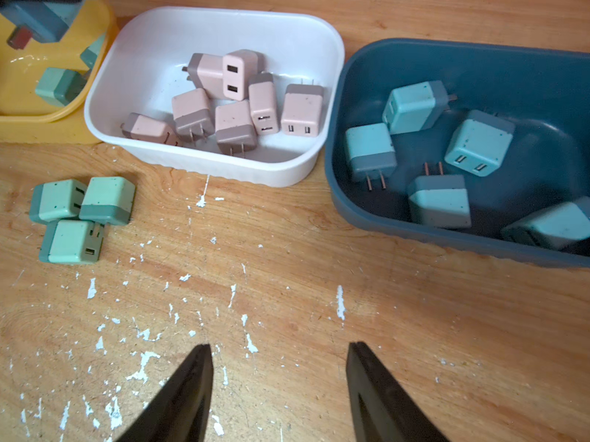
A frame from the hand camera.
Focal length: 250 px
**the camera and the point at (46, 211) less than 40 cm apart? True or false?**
True.

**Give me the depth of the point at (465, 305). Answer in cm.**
The point at (465, 305) sits about 22.9 cm away.

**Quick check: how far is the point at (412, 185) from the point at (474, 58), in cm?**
approx 11.4 cm

